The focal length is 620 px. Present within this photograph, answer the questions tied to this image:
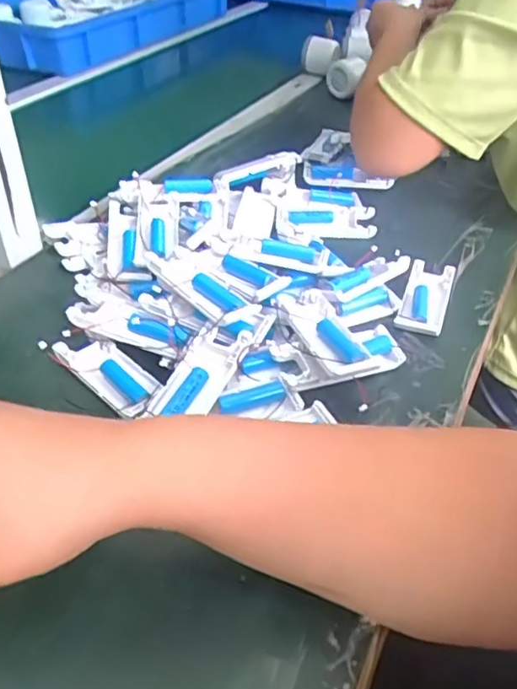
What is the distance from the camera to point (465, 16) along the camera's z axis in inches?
20.22

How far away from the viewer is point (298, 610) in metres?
0.340

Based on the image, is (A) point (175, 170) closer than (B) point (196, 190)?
No

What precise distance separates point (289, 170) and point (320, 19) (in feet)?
3.206

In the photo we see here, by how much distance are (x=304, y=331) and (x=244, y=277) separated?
0.087 metres

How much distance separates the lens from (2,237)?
0.542m

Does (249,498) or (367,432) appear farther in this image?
(367,432)

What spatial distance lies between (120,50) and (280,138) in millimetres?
429

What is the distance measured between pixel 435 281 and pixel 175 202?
26.7 centimetres

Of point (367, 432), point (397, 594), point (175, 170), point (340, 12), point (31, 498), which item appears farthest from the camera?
point (340, 12)

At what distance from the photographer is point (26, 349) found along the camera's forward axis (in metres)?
0.487

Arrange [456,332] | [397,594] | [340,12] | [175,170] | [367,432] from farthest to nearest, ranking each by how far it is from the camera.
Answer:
[340,12] > [175,170] > [456,332] > [367,432] > [397,594]

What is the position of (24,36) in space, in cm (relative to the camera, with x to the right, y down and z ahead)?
(-37.9, -49.9, 99.5)

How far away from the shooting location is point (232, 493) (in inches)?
12.06

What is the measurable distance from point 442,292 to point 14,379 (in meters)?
0.370

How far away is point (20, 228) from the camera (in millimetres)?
555

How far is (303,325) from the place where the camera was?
0.476 m

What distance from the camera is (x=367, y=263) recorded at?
1.960 feet

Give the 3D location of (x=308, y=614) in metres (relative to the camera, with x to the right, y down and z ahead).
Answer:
(0.027, 0.147, 0.340)

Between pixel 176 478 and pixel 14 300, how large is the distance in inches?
11.93

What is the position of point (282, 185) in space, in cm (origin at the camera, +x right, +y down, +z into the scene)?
(2.7, -17.9, 68.8)

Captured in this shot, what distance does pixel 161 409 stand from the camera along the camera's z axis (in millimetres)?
422

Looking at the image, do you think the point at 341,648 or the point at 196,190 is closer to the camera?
the point at 341,648
